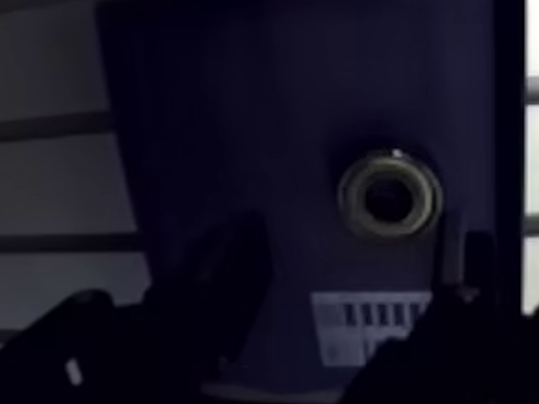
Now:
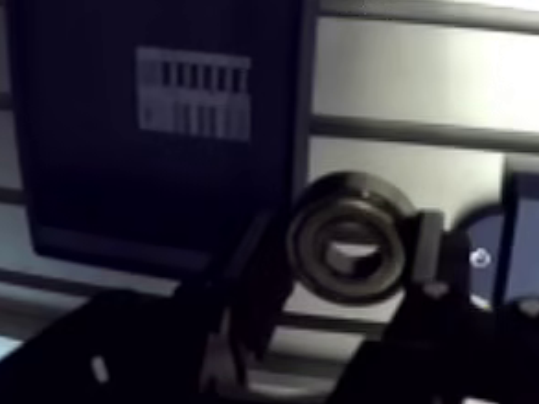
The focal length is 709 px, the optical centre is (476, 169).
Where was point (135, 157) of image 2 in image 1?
[322, 390]
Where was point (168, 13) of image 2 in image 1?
[344, 257]
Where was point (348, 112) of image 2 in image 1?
out of view
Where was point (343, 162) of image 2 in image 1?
out of view
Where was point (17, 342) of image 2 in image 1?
out of view
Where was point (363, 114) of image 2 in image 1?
out of view
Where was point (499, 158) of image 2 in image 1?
out of view
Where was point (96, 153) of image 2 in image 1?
[276, 391]
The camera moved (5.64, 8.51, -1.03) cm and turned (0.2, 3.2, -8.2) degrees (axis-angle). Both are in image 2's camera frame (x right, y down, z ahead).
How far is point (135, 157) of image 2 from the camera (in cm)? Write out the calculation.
Same point in image 1: (322, 390)
Lens distortion: too large to triangulate
Depth ≈ 27.7 cm
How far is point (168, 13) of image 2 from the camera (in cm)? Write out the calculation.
Same point in image 1: (344, 257)
Lens distortion: too large to triangulate
Depth ≈ 25.3 cm
